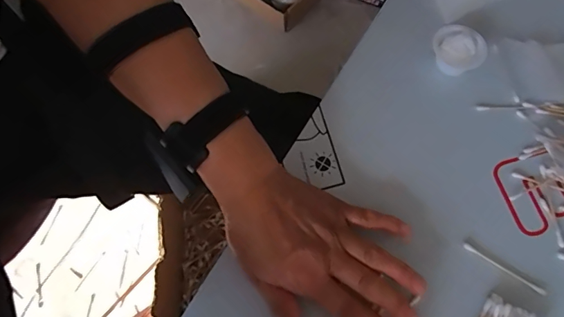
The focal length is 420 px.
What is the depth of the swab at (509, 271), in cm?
35.4
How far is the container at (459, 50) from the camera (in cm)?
44.0
